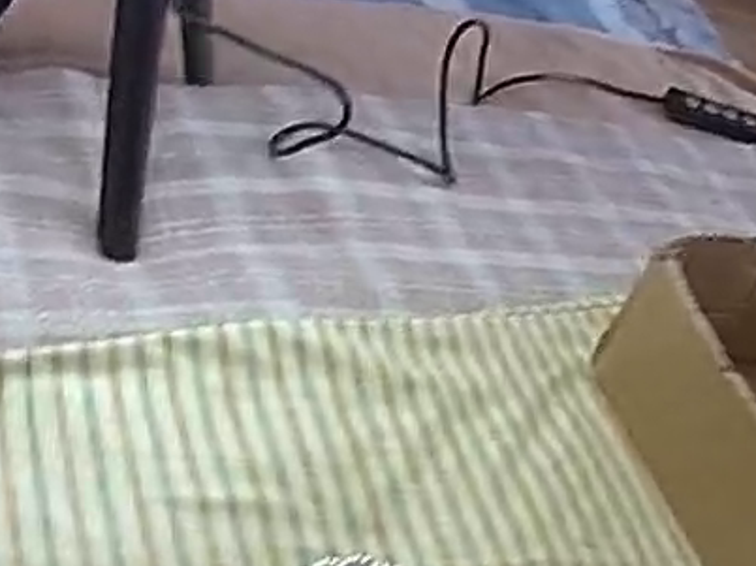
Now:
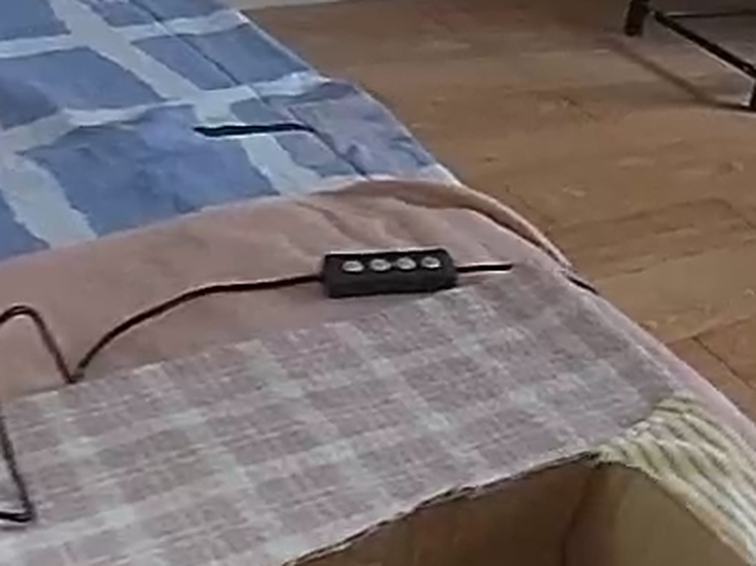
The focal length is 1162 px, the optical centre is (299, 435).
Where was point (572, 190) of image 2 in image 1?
out of view
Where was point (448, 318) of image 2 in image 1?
out of view
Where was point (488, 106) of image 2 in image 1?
hidden
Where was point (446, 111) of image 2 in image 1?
hidden
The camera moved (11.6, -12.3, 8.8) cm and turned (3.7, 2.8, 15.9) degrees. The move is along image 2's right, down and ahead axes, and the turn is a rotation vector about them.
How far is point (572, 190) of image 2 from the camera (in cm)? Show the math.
In image 1: out of view, so can't triangulate
Depth ≈ 140.6 cm
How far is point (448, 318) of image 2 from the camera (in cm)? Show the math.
In image 1: out of view, so can't triangulate
Depth ≈ 55.3 cm
